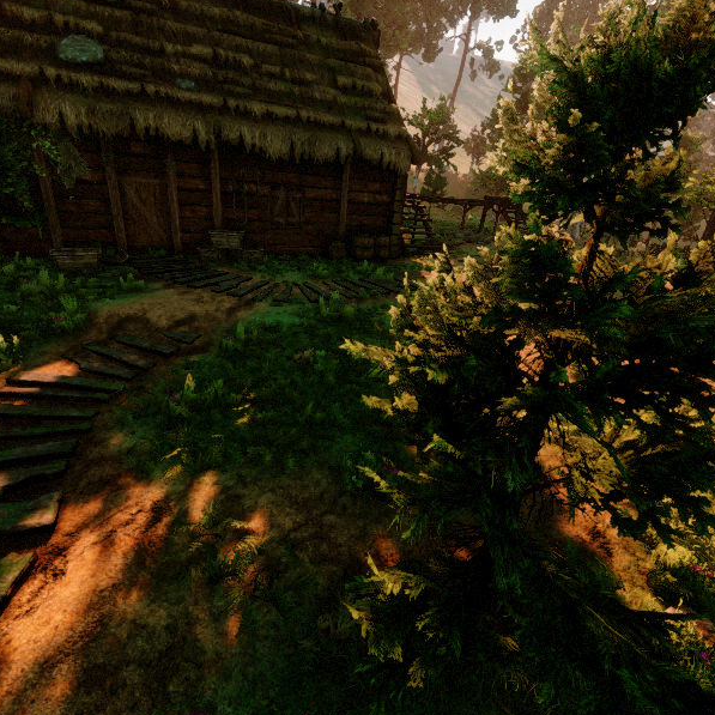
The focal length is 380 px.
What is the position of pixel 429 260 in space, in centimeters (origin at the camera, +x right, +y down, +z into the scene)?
(238, -322, 1268)

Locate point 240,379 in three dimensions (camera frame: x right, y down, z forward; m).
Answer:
(-1.76, 0.32, 5.74)

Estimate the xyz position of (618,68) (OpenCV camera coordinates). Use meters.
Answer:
(0.80, -0.88, 1.17)

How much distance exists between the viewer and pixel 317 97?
1193 cm

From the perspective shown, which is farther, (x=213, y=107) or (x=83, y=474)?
(x=213, y=107)

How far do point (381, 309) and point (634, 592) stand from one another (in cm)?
595

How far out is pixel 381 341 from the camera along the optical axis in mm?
6765

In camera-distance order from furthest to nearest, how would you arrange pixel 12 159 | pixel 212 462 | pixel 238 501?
pixel 12 159 → pixel 212 462 → pixel 238 501

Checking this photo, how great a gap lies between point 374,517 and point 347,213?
11.2 m

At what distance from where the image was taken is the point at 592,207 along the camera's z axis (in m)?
1.47

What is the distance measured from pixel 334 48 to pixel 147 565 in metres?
15.9

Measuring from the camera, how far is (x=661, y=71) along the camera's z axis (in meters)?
1.12

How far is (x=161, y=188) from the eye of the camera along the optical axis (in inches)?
416

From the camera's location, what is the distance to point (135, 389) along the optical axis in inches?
214

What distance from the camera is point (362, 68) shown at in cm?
1309

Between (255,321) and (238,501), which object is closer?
(238,501)

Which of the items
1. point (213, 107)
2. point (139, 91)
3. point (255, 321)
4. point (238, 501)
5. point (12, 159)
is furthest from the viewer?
point (213, 107)

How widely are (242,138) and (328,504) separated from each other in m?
10.4

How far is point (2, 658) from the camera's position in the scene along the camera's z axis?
2.51 metres

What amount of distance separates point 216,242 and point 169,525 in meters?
8.94

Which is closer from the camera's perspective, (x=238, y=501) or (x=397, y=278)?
(x=238, y=501)

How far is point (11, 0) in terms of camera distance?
9.22 m

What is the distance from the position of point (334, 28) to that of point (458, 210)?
80.9 ft
